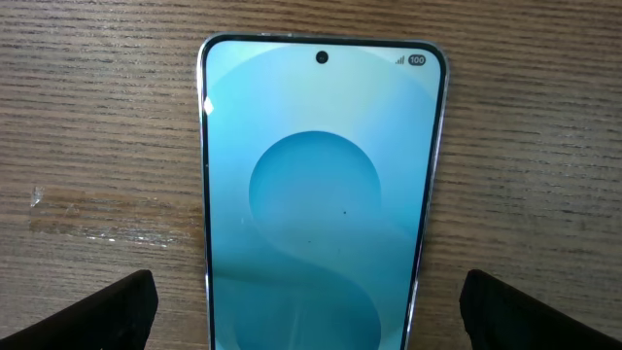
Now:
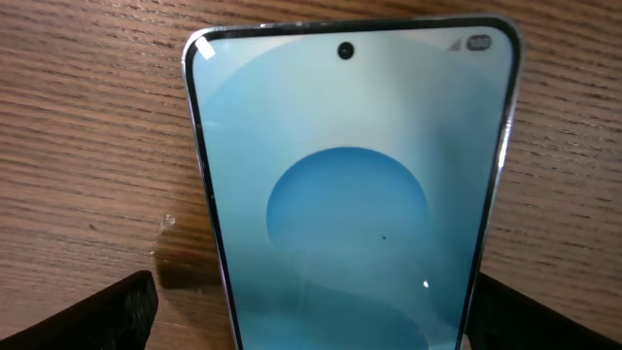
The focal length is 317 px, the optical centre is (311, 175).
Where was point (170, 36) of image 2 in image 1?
[17, 40]
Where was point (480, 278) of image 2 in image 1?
on the gripper
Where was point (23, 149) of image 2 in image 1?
out of view
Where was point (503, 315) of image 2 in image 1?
on the gripper
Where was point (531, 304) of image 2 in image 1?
on the gripper
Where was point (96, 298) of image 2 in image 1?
on the gripper
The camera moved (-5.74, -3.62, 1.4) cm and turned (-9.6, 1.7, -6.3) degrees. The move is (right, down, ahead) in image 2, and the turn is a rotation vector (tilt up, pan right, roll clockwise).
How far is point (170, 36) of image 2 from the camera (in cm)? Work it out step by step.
Match in image 1: (17, 40)
Lens distortion: small
Without the rotation = (17, 40) rotated by (9.6, -1.7, 6.3) degrees = (-11, -72)
Parallax in x = -11 − 170 = -181 px
Pixels from centre = -11 − 311 = -322 px
Depth = (focal length × move right − pixels from centre × move ahead) / parallax = (317 × (-5.74) − (-322) × 1.4) / (-181) = (-1819.58 − (-450.8)) / (-181) = -1368.78 / (-181) = 7.6 cm
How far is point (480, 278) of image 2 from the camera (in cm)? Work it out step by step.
Match in image 1: it moves with the camera, so can't triangulate
Depth by eye ≈ 8.7 cm
